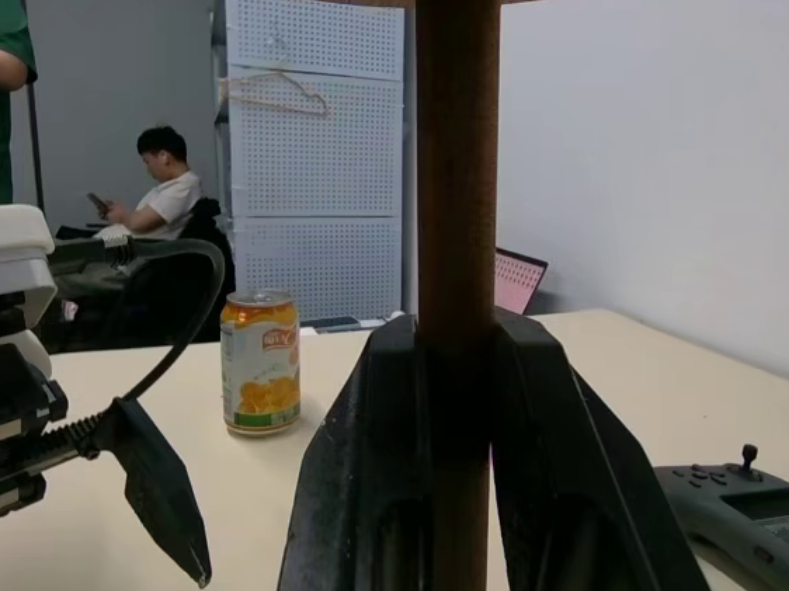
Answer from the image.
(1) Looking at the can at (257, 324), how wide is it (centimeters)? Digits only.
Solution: 6.0
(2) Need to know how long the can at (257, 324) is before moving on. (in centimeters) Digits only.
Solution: 11.6
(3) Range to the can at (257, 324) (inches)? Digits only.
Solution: 17.1
